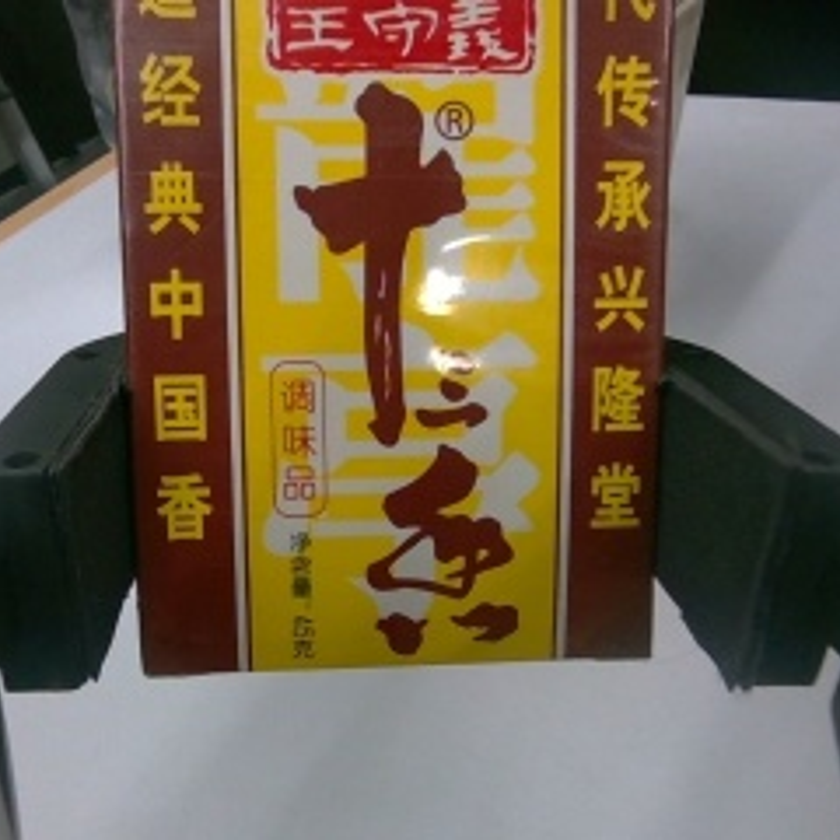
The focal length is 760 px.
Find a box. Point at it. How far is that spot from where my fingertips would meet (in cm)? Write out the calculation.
Where the fingertips would meet: pixel (369, 387), depth: about 10.8 cm
Box: pixel (393, 152), depth: about 8.0 cm
Ahead = object depth - fingertip depth = 8.0 - 10.8 = -2.8 cm
Right of the fingertips: about 0.1 cm
Down from the fingertips: about -2.4 cm
Total distance = sqrt(ahead^2 + right^2 + down^2) = sqrt((-2.8)^2 + 0.1^2 + (-2.4)^2) = 3.7 cm
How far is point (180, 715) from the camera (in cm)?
21.4
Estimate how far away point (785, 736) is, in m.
0.176
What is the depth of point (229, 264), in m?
0.079
